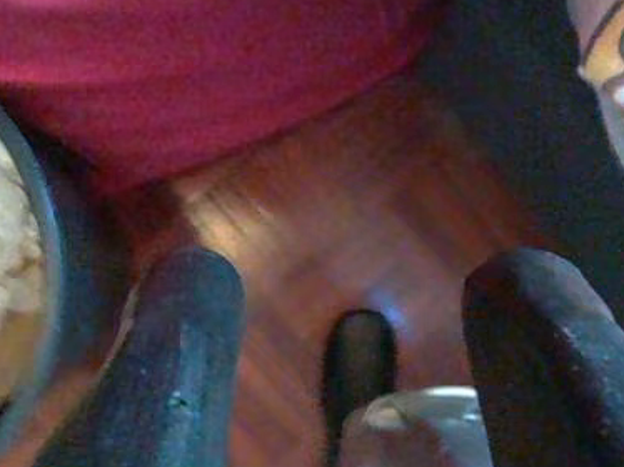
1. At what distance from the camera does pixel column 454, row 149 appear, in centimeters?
~65.4 centimeters
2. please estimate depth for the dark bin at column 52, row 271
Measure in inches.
~14.0 inches
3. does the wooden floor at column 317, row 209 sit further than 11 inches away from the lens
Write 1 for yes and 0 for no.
1
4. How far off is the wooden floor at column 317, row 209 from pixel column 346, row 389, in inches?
~6.8 inches
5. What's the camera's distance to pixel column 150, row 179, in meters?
~0.614 meters
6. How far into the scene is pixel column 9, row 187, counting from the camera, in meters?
~0.464 meters
